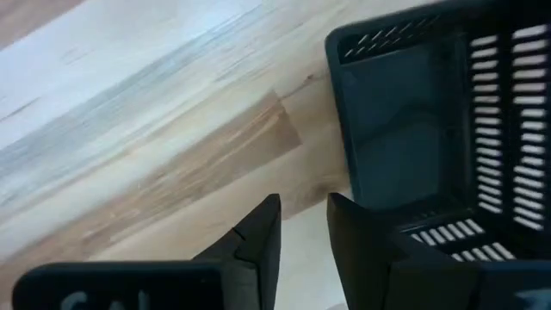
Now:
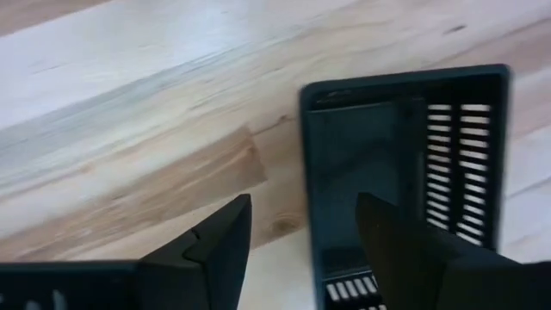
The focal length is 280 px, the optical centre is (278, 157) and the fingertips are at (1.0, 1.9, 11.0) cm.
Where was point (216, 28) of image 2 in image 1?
out of view
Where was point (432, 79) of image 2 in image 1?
[474, 6]
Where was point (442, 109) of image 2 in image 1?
[488, 42]
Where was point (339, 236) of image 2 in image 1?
[384, 194]
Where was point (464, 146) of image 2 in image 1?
[517, 80]
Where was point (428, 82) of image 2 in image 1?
[469, 11]
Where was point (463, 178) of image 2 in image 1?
[518, 117]
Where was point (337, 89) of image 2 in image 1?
[366, 33]
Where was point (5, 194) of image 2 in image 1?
[59, 184]
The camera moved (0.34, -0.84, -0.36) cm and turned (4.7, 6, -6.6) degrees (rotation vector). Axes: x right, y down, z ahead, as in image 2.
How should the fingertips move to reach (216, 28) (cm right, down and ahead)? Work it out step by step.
In image 1: out of view, so can't triangulate
Depth ≈ 16.7 cm
Right of the camera = (x - centre x) * depth / focal length = (216 - 278) * 16.7 / 280 = -3.7 cm
Down from the camera = (y - centre y) * depth / focal length = (28 - 157) * 16.7 / 280 = -7.7 cm
From the fingertips = (right, down, depth) - fingertips = (-3.7, -7.7, 16.7) - (1.0, 1.9, 11.0) = (-4.7, -9.6, 5.7) cm
Between the fingers? no
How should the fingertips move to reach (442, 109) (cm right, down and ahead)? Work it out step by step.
In image 1: (488, 42)
Lens distortion: small, but the point shifts too little to triangulate reliably
Depth ≈ 18.3 cm
Right of the camera = (x - centre x) * depth / focal length = (442 - 278) * 18.3 / 280 = 10.7 cm
Down from the camera = (y - centre y) * depth / focal length = (109 - 157) * 18.3 / 280 = -3.1 cm
From the fingertips = (right, down, depth) - fingertips = (10.7, -3.1, 18.3) - (1.0, 1.9, 11.0) = (9.7, -5.0, 7.3) cm
Between the fingers? no
